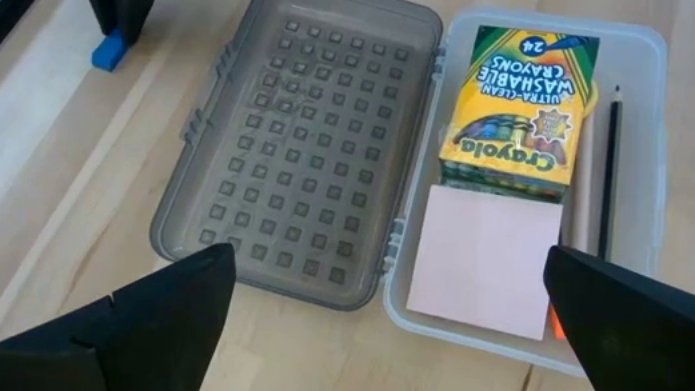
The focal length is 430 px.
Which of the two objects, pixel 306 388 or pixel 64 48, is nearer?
pixel 306 388

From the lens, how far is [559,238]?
0.254 metres

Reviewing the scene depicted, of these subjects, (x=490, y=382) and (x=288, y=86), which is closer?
(x=490, y=382)

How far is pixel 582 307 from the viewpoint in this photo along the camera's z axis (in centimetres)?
9.2

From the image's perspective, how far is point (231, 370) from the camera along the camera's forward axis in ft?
0.852

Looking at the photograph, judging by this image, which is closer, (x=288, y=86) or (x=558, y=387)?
(x=558, y=387)

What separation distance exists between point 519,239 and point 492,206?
2.6cm

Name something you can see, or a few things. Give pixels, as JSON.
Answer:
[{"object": "clear rectangular plastic case", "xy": [634, 51]}]

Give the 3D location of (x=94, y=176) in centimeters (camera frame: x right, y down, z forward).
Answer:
(-19.1, -1.4, 32.4)

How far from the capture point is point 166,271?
8.9 centimetres

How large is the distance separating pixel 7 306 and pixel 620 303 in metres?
0.358

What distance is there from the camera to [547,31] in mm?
271

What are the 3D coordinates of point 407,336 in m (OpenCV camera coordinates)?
(0.035, 0.084, 0.255)

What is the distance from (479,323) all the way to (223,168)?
195 mm

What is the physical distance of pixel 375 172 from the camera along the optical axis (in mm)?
288

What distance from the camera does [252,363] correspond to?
0.852 feet

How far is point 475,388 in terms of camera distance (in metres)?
0.242

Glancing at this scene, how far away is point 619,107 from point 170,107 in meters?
0.324
